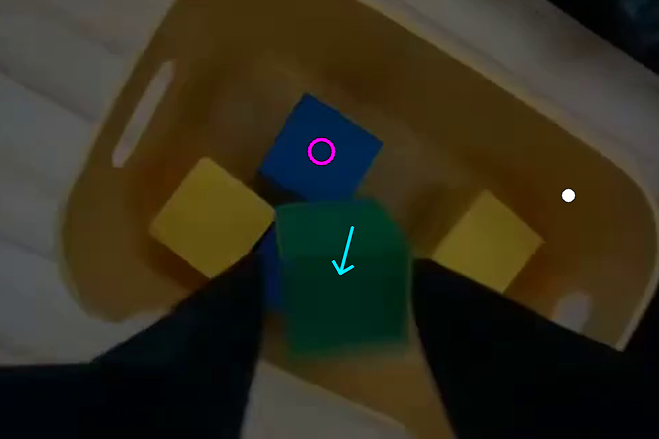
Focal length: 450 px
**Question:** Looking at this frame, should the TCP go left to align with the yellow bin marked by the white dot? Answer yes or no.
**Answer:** no

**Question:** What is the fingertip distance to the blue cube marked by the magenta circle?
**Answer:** 4.6cm

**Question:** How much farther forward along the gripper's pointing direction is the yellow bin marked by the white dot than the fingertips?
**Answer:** 3.8cm

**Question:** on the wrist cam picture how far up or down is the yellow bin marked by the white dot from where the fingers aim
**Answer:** 0.6cm up

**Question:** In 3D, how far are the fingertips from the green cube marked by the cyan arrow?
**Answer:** 0.3cm

